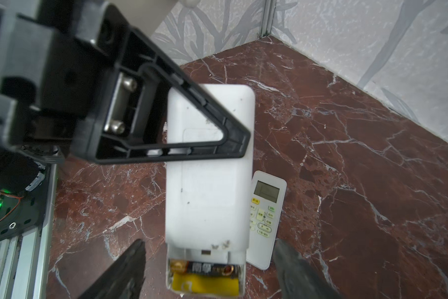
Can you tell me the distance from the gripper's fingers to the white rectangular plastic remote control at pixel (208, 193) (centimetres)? Roughly 3 cm.
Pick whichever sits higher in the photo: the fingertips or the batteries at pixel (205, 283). The fingertips.
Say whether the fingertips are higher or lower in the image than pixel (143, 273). Higher.
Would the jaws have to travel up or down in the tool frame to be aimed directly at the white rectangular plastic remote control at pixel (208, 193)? Up.
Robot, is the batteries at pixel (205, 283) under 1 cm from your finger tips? no
